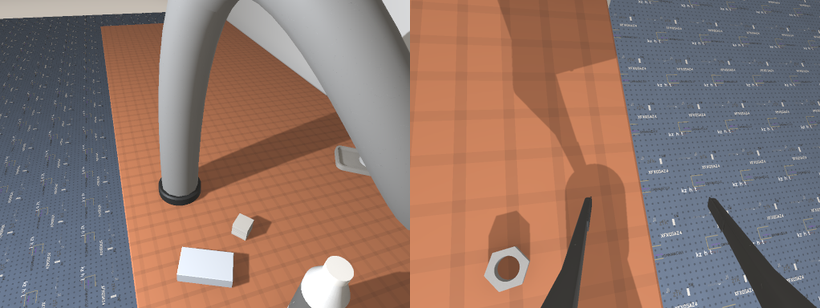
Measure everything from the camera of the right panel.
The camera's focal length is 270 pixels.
Where along the depth axis is the nut at (495, 275), counting from the camera?
137 mm
Tell which is farther away: point (579, 144) or point (789, 68).
Point (789, 68)
Depth-wise, which is further back, point (577, 23) or point (783, 126)?
Point (783, 126)
closer one? point (605, 10) / point (514, 125)
Point (514, 125)
how far away is point (421, 14) from the camera in this shot
185 mm
Between point (514, 125) and the nut at (495, 275), what's the distance?
89 mm
